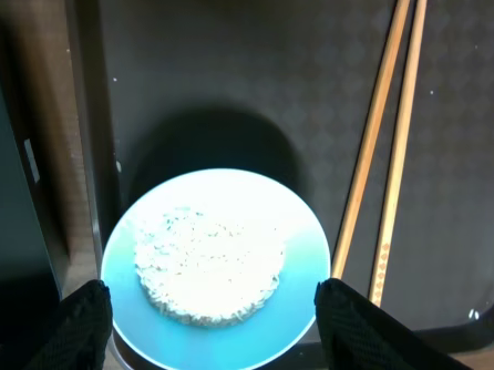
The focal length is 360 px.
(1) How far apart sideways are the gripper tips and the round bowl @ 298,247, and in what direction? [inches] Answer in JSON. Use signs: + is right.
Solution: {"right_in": 2.1}
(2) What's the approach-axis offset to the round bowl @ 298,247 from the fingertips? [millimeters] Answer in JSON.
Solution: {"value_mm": 102}
